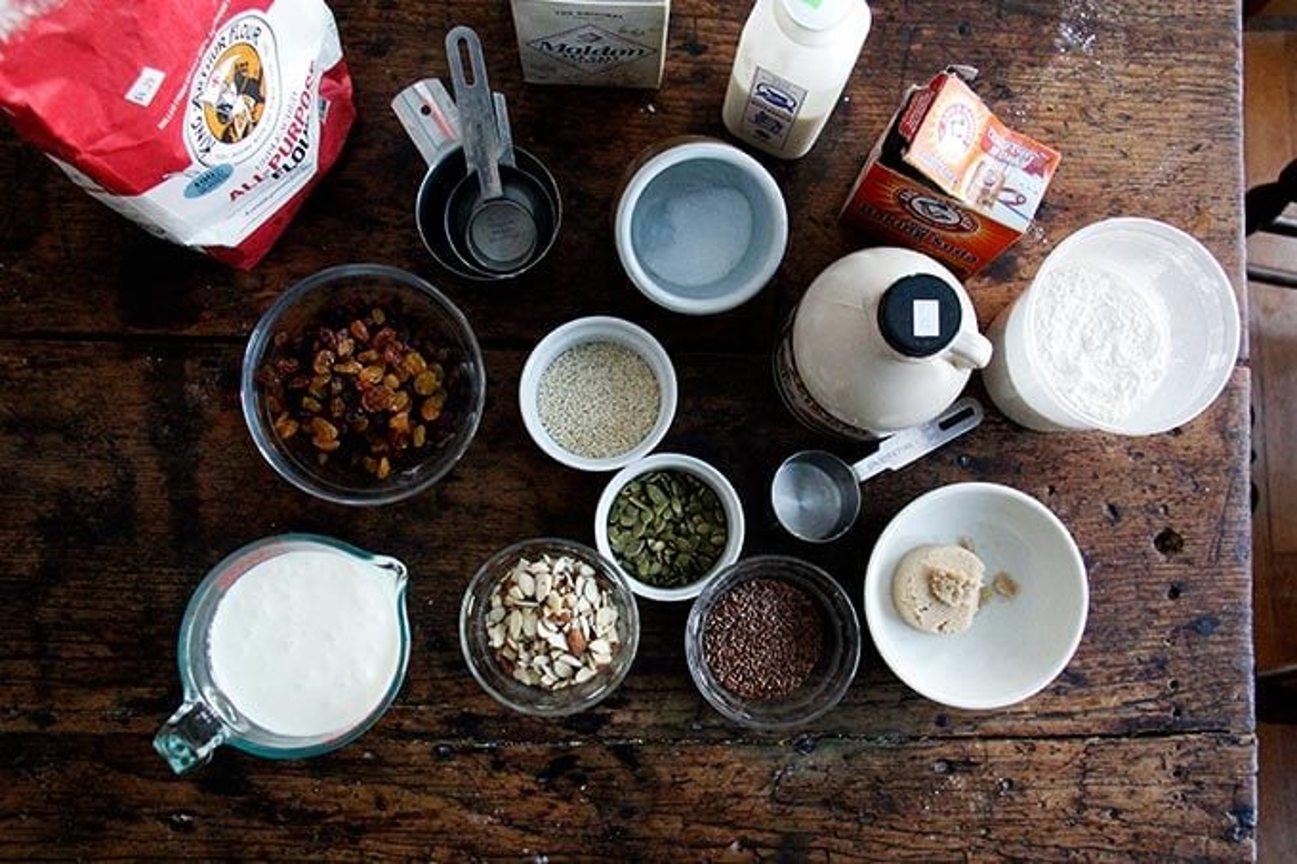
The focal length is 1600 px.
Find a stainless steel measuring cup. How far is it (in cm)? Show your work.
Location: (489, 180)
Opposite edges: (462, 27), (502, 271)
Apparent size = √((502 − 462)² + (271 − 27)²) = 247 px
Actual size ≈ 14.8 cm
Distance = focal length × actual size ÷ apparent size = 1600 × 14.8 ÷ 247 = 95.9 cm
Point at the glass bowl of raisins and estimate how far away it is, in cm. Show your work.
Location: (363, 384)
Opposite edges: (241, 399), (485, 369)
Apparent size = √((485 − 241)² + (399 − 369)²) = 246 px
Actual size ≈ 14.2 cm
Distance = focal length × actual size ÷ apparent size = 1600 × 14.2 ÷ 246 = 92.4 cm
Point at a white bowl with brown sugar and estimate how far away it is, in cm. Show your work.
Location: (1002, 599)
Opposite edges: (971, 708), (994, 483)
Apparent size = √((994 − 971)² + (708 − 483)²) = 226 px
Actual size ≈ 13.3 cm
Distance = focal length × actual size ÷ apparent size = 1600 × 13.3 ÷ 226 = 94.2 cm
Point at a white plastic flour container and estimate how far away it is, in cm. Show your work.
Location: (1116, 334)
Opposite edges: (988, 390), (1229, 283)
Apparent size = √((1229 − 988)² + (390 − 283)²) = 264 px
Actual size ≈ 15.2 cm
Distance = focal length × actual size ÷ apparent size = 1600 × 15.2 ÷ 264 = 92.1 cm
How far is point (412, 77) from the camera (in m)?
0.95
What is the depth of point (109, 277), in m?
0.94
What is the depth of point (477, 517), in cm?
93.7
